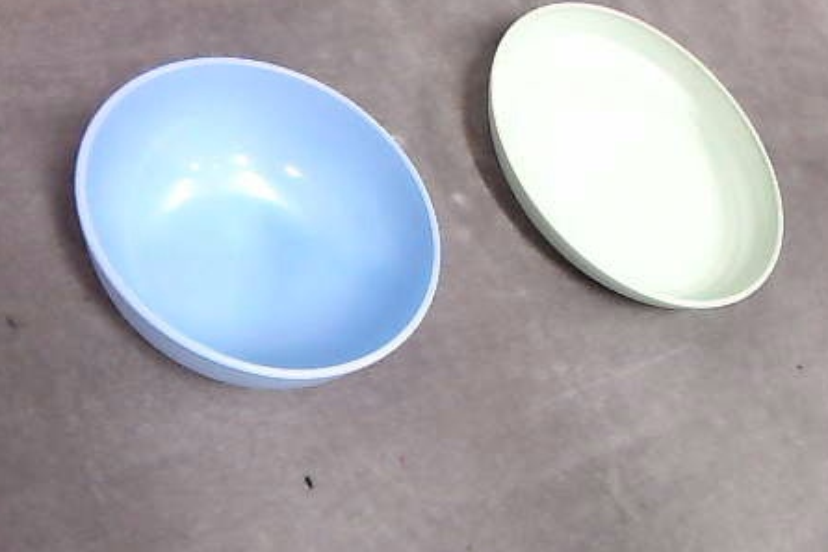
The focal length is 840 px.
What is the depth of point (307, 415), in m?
0.351
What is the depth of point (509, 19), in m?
0.508
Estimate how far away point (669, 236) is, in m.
0.494
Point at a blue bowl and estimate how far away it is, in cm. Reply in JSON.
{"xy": [260, 222], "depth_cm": 36.2}
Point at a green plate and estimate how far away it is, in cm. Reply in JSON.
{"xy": [632, 157], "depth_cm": 50.7}
